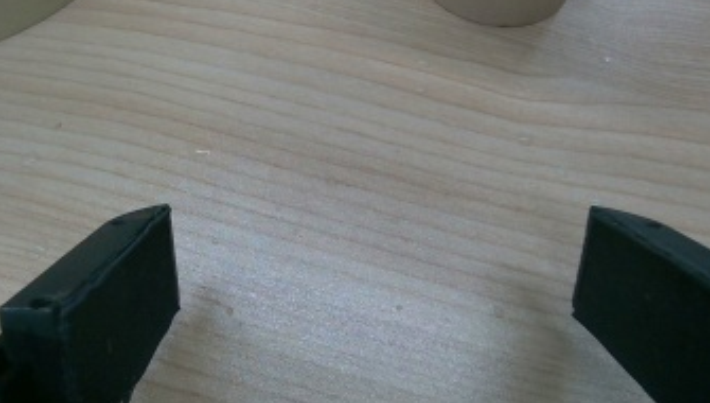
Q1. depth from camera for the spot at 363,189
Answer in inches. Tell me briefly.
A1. In this image, the depth of the spot at 363,189 is roughly 4.9 inches.

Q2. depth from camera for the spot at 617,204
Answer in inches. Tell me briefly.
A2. In this image, the depth of the spot at 617,204 is roughly 5.0 inches.

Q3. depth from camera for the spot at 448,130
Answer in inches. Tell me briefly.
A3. In this image, the depth of the spot at 448,130 is roughly 5.3 inches.

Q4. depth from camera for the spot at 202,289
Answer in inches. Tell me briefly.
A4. In this image, the depth of the spot at 202,289 is roughly 4.3 inches.

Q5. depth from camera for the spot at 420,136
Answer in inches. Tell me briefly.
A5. In this image, the depth of the spot at 420,136 is roughly 5.2 inches.

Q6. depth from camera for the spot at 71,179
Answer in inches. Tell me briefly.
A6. In this image, the depth of the spot at 71,179 is roughly 4.7 inches.

